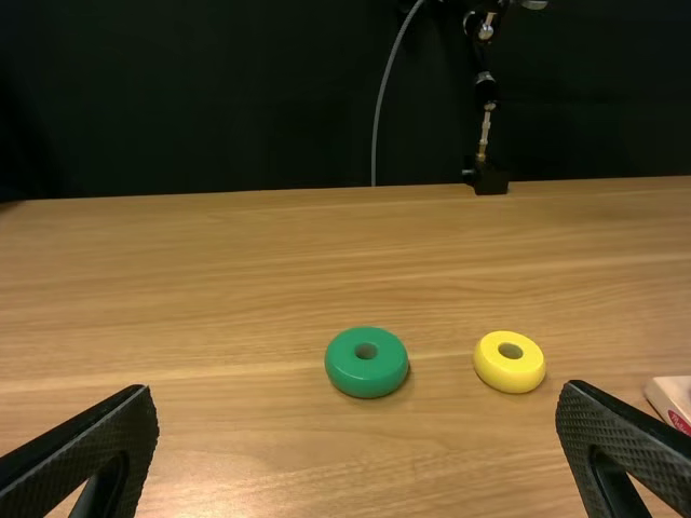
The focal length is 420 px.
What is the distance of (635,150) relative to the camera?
72.8 centimetres

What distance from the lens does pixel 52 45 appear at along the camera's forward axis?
0.565 m

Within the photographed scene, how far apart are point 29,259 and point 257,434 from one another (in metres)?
0.346

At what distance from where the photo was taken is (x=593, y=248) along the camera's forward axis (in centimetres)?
46.0

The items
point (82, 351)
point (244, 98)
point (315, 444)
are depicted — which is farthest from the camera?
point (244, 98)

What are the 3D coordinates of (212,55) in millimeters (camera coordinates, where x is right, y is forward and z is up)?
(-193, 589, 283)

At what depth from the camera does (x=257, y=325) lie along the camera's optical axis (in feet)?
1.138

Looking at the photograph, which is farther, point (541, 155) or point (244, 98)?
point (541, 155)

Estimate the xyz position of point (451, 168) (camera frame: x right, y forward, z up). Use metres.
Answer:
(0.172, 0.709, 0.148)

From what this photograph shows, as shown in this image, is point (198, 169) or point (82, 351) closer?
point (82, 351)

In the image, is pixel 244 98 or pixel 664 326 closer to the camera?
pixel 664 326

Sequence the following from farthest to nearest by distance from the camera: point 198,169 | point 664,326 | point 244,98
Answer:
point 198,169 > point 244,98 > point 664,326

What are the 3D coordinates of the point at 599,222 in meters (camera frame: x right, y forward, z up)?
(0.309, 0.518, 0.042)

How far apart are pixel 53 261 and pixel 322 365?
322 mm

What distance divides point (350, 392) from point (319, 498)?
0.226 ft

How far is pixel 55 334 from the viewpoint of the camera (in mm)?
335

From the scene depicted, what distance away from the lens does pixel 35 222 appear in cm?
51.2

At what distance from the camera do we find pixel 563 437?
0.260ft

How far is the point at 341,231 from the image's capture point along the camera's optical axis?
1.622 feet

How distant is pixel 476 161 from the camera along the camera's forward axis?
2.010 feet

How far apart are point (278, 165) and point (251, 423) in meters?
0.485

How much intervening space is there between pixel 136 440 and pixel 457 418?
0.232 meters

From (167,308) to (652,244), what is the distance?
51.1cm
